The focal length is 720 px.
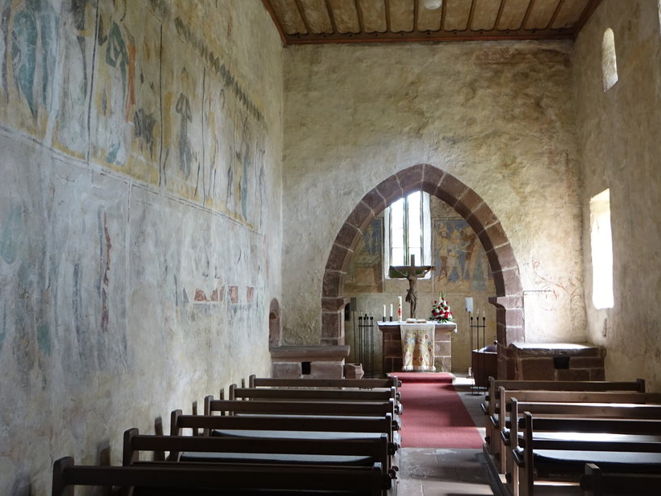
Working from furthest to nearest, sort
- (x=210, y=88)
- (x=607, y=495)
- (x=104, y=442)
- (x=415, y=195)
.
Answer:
(x=415, y=195), (x=210, y=88), (x=104, y=442), (x=607, y=495)

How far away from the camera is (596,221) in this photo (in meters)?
9.87

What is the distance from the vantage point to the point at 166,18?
5.34m

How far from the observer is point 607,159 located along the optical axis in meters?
8.94

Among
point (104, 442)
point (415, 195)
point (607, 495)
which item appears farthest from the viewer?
point (415, 195)

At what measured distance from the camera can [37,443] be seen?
3.44 m

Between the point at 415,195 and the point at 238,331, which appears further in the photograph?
the point at 415,195

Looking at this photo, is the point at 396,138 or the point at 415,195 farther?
the point at 415,195

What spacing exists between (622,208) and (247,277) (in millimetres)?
4433

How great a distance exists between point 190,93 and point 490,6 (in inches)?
208

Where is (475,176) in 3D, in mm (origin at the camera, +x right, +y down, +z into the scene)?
(2121, -1042, 10477)

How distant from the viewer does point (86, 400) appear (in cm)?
397

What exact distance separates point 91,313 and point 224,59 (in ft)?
12.3

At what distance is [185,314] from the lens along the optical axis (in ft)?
18.7

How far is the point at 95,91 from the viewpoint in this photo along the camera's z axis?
4.11m

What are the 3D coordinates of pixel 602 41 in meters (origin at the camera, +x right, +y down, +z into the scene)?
(3.48, -2.65, 9.10)

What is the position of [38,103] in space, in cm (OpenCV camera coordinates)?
(-140, -69, 345)

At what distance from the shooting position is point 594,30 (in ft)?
30.9

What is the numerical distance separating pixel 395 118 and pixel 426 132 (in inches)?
20.1

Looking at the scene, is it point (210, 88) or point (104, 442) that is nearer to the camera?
point (104, 442)

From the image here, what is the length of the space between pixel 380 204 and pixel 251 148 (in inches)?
112

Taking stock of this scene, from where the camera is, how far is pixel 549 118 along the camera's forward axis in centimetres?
1042

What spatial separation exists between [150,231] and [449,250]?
1567 centimetres
